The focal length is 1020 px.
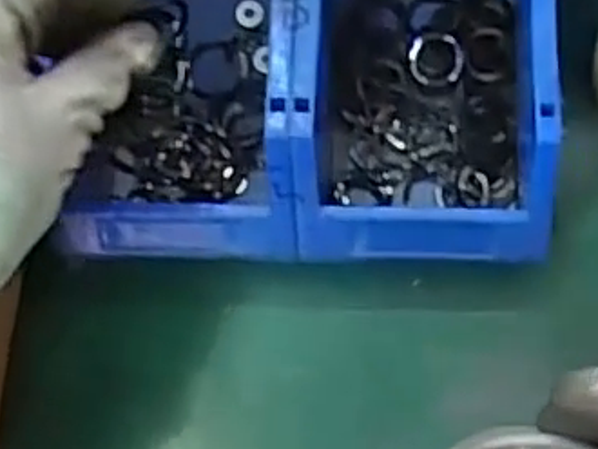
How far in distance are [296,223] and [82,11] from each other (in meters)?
0.121

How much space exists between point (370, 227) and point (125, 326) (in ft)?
0.395

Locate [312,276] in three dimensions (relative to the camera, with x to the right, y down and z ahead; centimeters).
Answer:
(0.6, 2.3, 46.3)

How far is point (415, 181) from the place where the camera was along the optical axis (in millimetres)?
469

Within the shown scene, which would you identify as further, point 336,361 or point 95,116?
point 336,361

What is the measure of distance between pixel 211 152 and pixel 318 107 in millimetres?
86

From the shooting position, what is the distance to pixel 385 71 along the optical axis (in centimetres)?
48.5

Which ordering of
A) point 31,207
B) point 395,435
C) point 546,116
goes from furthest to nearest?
point 395,435
point 546,116
point 31,207

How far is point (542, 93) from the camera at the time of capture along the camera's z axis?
402 mm

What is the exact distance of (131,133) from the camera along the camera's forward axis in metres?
0.491

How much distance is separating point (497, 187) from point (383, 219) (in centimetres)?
6.4

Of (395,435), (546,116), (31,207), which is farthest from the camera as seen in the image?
(395,435)

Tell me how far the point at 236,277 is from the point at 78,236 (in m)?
0.070

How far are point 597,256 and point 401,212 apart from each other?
0.320 ft

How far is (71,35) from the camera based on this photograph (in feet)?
1.177

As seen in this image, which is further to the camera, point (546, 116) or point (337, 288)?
point (337, 288)

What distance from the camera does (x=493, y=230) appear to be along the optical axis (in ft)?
1.383

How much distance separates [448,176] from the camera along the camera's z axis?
46.6 cm

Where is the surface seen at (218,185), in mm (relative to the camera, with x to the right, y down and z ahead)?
(-37, -18, 479)

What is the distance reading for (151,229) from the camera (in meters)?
0.441

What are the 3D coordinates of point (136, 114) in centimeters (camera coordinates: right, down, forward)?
(-7.6, -5.1, 49.6)

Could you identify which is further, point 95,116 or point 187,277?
point 187,277

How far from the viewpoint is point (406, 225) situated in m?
0.427
